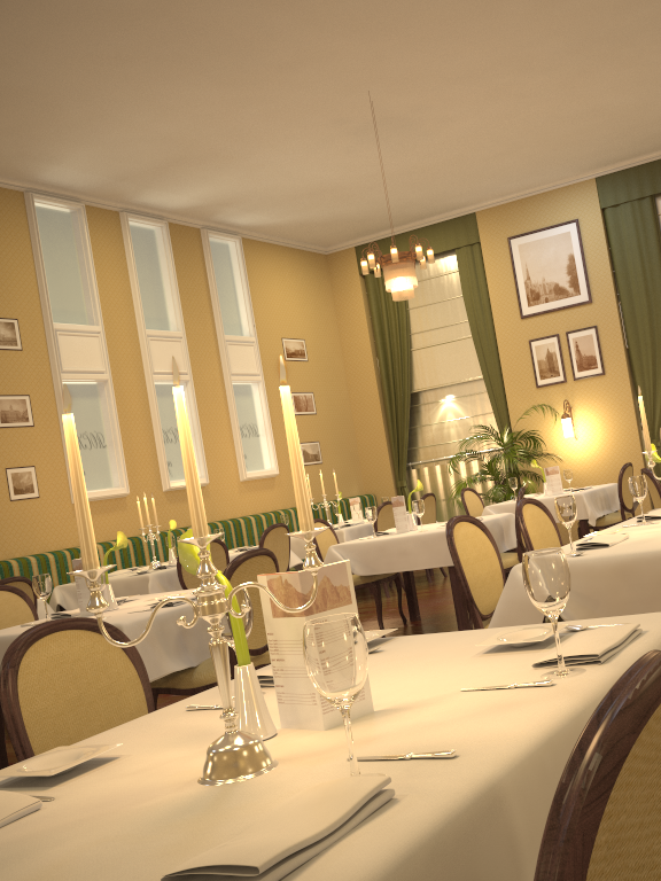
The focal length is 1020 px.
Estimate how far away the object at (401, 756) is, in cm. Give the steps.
Edges: (357, 758), (457, 754)
True size ≈ 14.5 cm
Size in the image = √((457 - 357)² + (758 - 754)²) = 100 px
Depth = focal length × true size / size in the image = 1020 × 14.5 / 100 = 147.9 cm
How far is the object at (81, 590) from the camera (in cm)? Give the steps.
Edges: (77, 558), (86, 615)
True size ≈ 27.6 cm
Size in the image = √((86 - 77)² + (615 - 558)²) = 58 px
Depth = focal length × true size / size in the image = 1020 × 27.6 / 58 = 485.4 cm
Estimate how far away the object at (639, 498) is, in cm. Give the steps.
Edges: (633, 475), (646, 524)
True size ≈ 24.5 cm
Size in the image = √((646 - 633)² + (524 - 475)²) = 51 px
Depth = focal length × true size / size in the image = 1020 × 24.5 / 51 = 490.0 cm
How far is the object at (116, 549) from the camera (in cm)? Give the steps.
Edges: (122, 532), (108, 604)
True size ≈ 35.8 cm
Size in the image = √((122 - 108)² + (604 - 532)²) = 73 px
Depth = focal length × true size / size in the image = 1020 × 35.8 / 73 = 500.2 cm
